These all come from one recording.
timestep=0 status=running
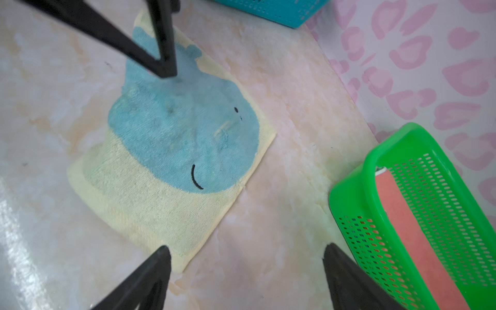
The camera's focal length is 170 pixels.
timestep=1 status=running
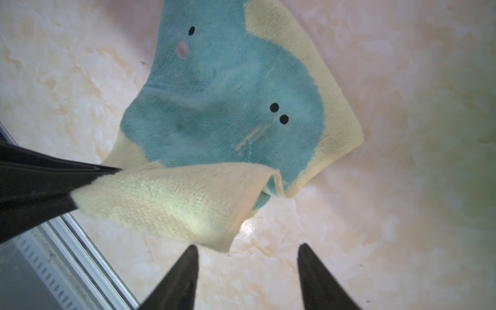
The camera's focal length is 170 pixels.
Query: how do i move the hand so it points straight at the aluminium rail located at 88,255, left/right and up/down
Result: Shift it 23.7 cm to the left and 15.7 cm down.
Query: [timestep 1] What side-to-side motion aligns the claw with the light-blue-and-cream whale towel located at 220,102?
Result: 2.4 cm to the left or so.
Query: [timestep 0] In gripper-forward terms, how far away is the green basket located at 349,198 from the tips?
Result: Close to 13.2 cm.
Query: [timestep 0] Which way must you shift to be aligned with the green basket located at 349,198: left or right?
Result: My answer: right.
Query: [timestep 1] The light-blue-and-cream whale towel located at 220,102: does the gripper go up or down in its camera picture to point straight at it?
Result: Up, as the camera sees it.
